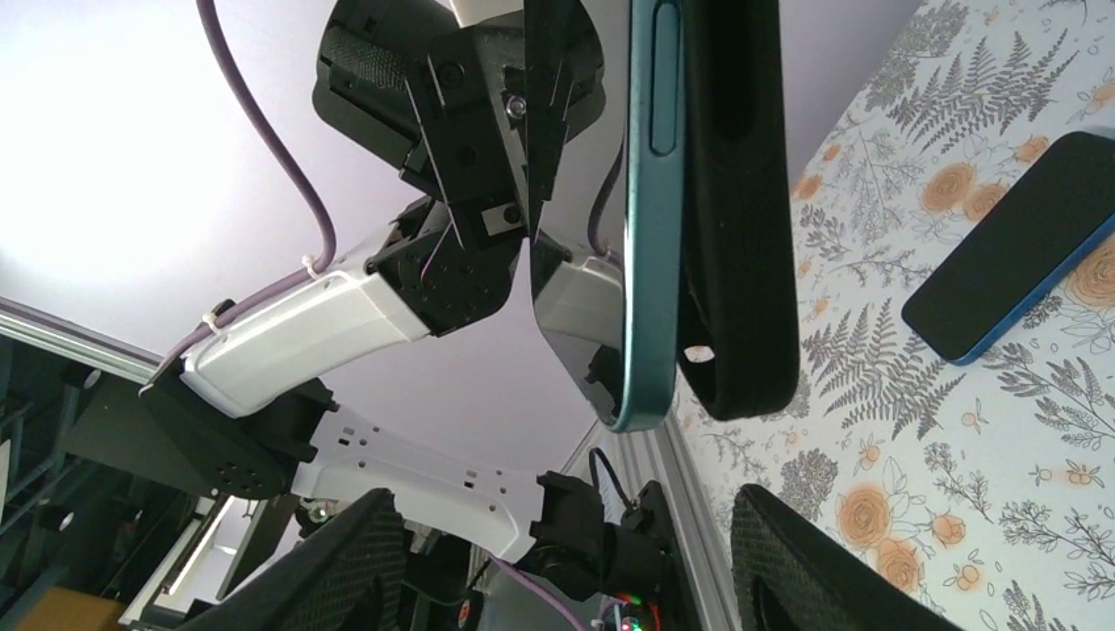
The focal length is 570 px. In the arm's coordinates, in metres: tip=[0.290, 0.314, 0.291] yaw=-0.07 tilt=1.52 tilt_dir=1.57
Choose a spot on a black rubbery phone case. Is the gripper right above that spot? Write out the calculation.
Black rubbery phone case: at (736, 305)
Going straight down, the gripper lands: below the picture
Gap right in the picture ≈ 0.048 m
Gap up in the picture ≈ -0.003 m
Picture right, in the arm's axes = (cos(yaw), sin(yaw)) = (cos(-0.07), sin(-0.07)) = (0.998, -0.070)
Picture up, in the arm's axes = (-sin(yaw), cos(yaw)) = (0.070, 0.998)
Move = gap right × picture right + gap up × picture up = 0.048 × (0.998, -0.070) + (-0.003) × (0.070, 0.998) = (0.048, -0.006) m
New position = tip + move = (0.290, 0.314) + (0.048, -0.006) = (0.338, 0.308) m
Distance to move = √(0.048² + (-0.006)²) = 0.048 m
Lined up (within 0.02 m)? 0.048 ≥ 0.02, so no
